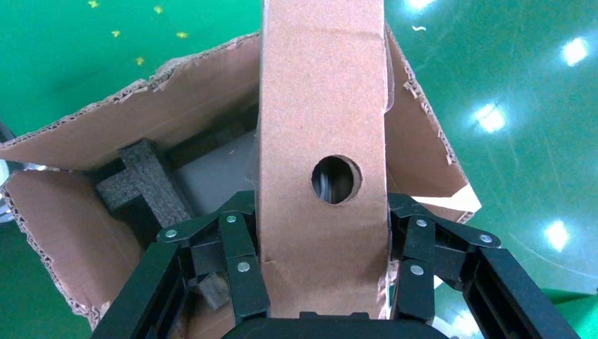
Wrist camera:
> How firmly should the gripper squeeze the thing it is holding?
Gently, so it doesn't get crushed
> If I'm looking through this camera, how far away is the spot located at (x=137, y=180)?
421 mm.
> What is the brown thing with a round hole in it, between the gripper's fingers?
A cardboard box
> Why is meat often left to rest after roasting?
So it keeps its juices
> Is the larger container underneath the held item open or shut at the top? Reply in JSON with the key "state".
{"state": "open"}
